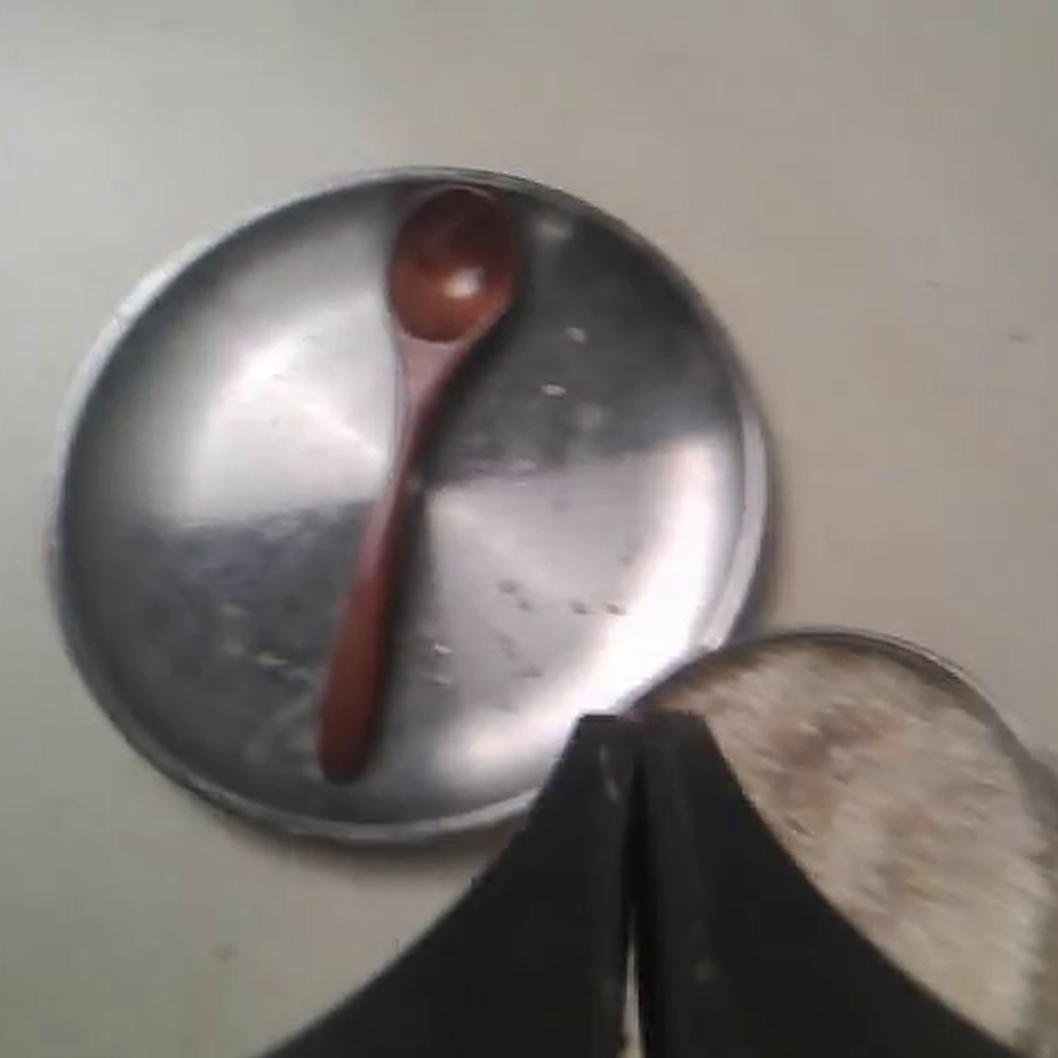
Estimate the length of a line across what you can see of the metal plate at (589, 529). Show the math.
Actual size: about 20.5 cm
Edge pixels: (117, 726), (668, 267)
Apparent size = sqrt((668 - 117)^2 + (726 - 267)^2) = 717 px
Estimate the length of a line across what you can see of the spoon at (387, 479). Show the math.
Actual size: about 15.4 cm
Edge pixels: (327, 669), (479, 190)
Apparent size = sqrt((479 - 327)^2 + (669 - 190)^2) = 503 px
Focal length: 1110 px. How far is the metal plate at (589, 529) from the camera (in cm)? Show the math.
Distance from the camera = focal length * actual size / apparent size = 1110 * 20.5 / 717 = 31.7 cm
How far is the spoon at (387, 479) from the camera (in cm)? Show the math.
Distance from the camera = focal length * actual size / apparent size = 1110 * 15.4 / 503 = 34.0 cm
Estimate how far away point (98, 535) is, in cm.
31.3
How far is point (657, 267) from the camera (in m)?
0.349
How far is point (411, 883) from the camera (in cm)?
31.1
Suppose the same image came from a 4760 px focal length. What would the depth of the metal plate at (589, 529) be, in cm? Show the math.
Distance from the camera = focal length * actual size / apparent size = 4760 * 20.5 / 717 = 136.1 cm
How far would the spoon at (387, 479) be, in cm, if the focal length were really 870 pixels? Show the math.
Distance from the camera = focal length * actual size / apparent size = 870 * 15.4 / 503 = 26.6 cm
